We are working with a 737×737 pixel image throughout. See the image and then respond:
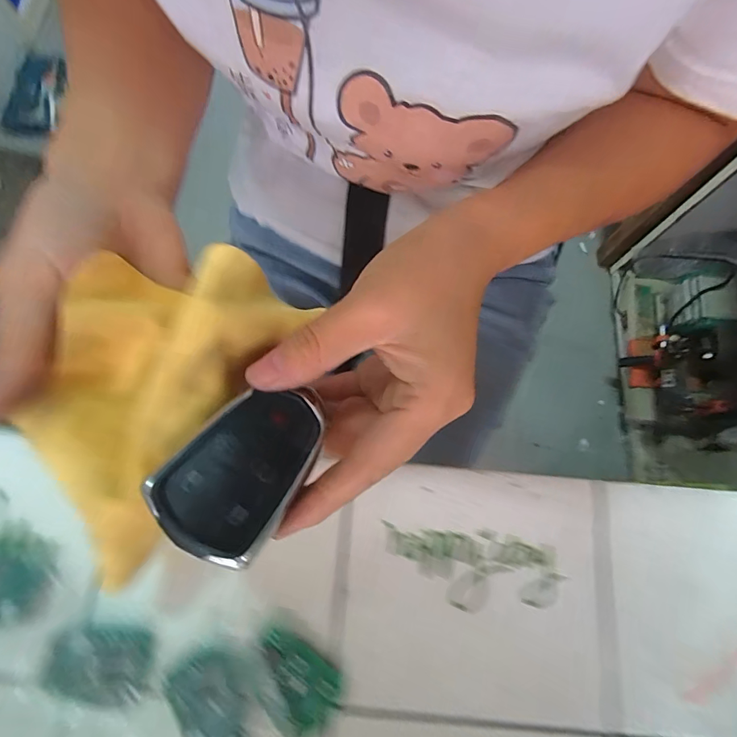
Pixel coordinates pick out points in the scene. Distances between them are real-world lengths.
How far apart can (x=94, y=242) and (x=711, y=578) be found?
0.297m

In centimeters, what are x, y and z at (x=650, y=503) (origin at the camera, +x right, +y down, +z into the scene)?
(13.7, 6.6, 19.1)

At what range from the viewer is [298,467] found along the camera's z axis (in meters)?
0.135

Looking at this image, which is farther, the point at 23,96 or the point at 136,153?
the point at 23,96

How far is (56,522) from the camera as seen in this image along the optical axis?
0.190m

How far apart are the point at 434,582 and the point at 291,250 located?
0.915 feet

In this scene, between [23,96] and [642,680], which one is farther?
[23,96]

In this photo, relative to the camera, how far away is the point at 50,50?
1.264 metres

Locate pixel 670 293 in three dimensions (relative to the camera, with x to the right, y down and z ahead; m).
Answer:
(0.666, -0.165, 0.872)

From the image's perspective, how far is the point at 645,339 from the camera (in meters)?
0.885

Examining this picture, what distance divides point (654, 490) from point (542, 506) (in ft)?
0.187

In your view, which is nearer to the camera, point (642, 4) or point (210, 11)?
point (642, 4)

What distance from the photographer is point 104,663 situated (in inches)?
6.72

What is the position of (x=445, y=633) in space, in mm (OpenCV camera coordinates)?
(35, 119, 177)

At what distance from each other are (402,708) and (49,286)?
220 mm

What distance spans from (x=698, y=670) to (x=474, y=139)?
0.260 m

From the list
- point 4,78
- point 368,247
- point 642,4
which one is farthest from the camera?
point 4,78

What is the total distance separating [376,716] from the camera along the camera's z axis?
0.171 meters

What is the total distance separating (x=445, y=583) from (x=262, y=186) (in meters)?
0.316

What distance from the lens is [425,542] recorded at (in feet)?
0.609

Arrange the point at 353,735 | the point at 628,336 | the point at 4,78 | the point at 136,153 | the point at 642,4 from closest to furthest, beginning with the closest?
the point at 642,4 → the point at 353,735 → the point at 136,153 → the point at 628,336 → the point at 4,78

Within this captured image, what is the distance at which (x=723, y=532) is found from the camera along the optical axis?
0.186m

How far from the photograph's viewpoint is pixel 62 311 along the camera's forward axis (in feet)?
0.451
